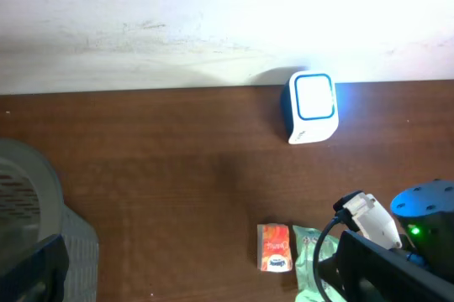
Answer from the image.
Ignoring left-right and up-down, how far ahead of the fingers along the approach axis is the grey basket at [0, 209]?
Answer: 24.5 centimeters
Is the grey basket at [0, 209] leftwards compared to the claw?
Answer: yes
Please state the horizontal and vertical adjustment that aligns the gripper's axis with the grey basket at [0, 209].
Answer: 29.8 centimeters left; 17.7 centimeters down
